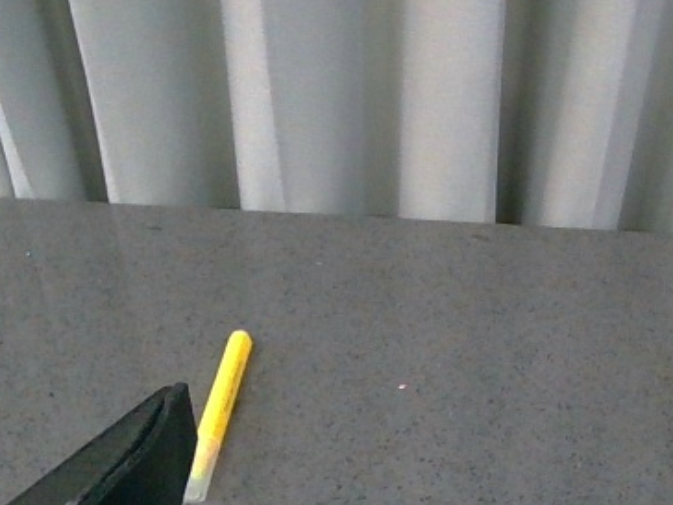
Operator: Find the distance between the surface at (12,0) and the camera. In cm, please. Return JSON.
Robot: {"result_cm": 63.0}
Operator: Tell me the distance between the camera and the surface at (67,282). In cm, please. Return JSON.
Robot: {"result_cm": 59.8}
Operator: Say which is nearer to the lens: the surface at (63,348) or the surface at (195,208). Return JSON.
Robot: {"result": "surface at (63,348)"}
